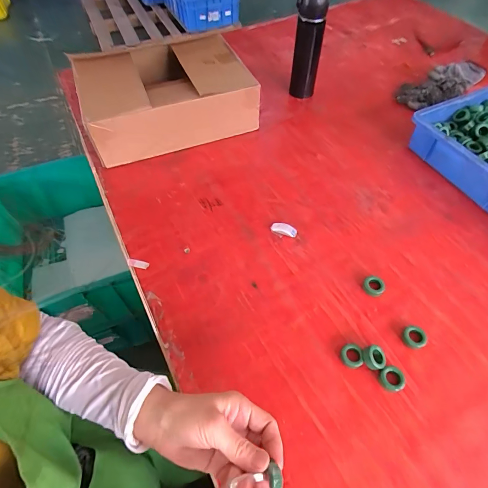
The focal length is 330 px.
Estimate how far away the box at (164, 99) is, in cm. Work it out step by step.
Opposite edges: (80, 116), (254, 77)
True size ≈ 38.9 cm
Size in pixels = sqrt((254 - 80)^2 + (116 - 77)^2) = 178 px
Distance = focal length * true size / size in pixels = 330 * 38.9 / 178 = 72.1 cm
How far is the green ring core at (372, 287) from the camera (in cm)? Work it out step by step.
Opposite edges: (362, 286), (385, 286)
True size ≈ 3.5 cm
Size in pixels = 385 - 362 = 23 px
Distance = focal length * true size / size in pixels = 330 * 3.5 / 23 = 50.2 cm
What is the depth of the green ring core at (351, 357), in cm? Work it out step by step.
Opposite edges: (351, 343), (351, 368)
True size ≈ 3.4 cm
Size in pixels = 368 - 343 = 25 px
Distance = focal length * true size / size in pixels = 330 * 3.4 / 25 = 44.9 cm
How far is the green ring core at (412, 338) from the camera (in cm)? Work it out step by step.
Opposite edges: (401, 336), (426, 337)
True size ≈ 3.6 cm
Size in pixels = sqrt((426 - 401)^2 + (337 - 336)^2) = 25 px
Distance = focal length * true size / size in pixels = 330 * 3.6 / 25 = 47.5 cm
